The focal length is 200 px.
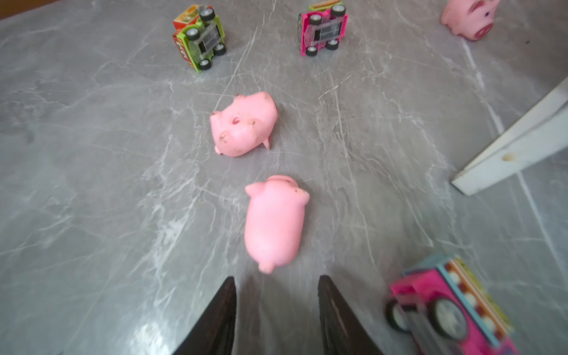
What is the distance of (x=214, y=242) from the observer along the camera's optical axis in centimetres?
11.6

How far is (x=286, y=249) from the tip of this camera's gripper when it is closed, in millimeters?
17

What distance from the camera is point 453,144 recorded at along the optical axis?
144mm

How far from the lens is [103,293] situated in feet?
0.347

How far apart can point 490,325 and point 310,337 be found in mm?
71

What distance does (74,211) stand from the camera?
0.414 feet

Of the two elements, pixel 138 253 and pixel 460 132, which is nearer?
pixel 138 253

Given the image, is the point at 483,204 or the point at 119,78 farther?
the point at 119,78

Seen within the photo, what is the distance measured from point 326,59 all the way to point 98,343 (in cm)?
23.9

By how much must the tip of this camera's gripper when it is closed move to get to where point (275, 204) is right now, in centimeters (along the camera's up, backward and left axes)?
(3.5, -0.3, 0.0)

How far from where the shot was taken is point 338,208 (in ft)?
0.407

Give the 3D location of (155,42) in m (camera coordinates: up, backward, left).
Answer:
(0.124, -0.205, 0.124)

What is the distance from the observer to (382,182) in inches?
5.18

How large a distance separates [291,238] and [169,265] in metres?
0.071

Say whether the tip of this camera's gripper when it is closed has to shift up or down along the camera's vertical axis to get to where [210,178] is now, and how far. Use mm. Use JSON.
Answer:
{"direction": "up", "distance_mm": 46}

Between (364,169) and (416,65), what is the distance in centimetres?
12.2

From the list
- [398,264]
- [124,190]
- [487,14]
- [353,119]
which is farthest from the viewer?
[487,14]

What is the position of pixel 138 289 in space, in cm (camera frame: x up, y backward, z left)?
(-5.9, -10.6, 7.4)

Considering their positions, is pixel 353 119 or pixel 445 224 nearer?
pixel 445 224

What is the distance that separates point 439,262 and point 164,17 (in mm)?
315

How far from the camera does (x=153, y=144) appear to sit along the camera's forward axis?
0.148m

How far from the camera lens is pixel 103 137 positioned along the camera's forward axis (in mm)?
151

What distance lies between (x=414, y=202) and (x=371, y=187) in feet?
0.087

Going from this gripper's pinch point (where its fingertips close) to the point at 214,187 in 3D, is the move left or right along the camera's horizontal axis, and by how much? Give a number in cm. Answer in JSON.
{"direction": "left", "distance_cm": 4.0}

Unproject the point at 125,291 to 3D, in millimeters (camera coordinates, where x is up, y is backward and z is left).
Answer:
(-60, -106, 80)

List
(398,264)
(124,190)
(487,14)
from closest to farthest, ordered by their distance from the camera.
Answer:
(398,264), (124,190), (487,14)

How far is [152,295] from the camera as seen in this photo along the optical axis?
4.13 inches
